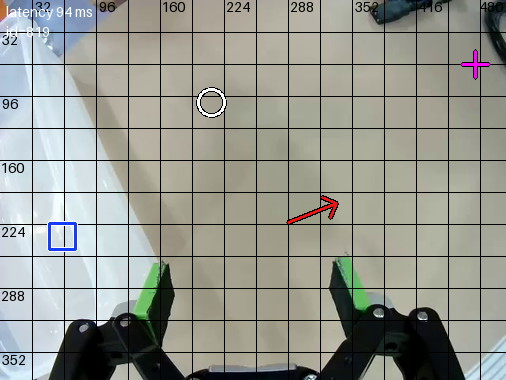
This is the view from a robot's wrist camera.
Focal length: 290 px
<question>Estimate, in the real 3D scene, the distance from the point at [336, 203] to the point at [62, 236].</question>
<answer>279 millimeters</answer>
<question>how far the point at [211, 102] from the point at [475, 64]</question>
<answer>304 millimeters</answer>
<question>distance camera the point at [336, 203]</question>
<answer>238 millimeters</answer>
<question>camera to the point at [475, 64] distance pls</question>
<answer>232 millimeters</answer>
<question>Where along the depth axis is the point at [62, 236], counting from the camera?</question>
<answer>259 millimeters</answer>
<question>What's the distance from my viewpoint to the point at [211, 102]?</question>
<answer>260 millimeters</answer>
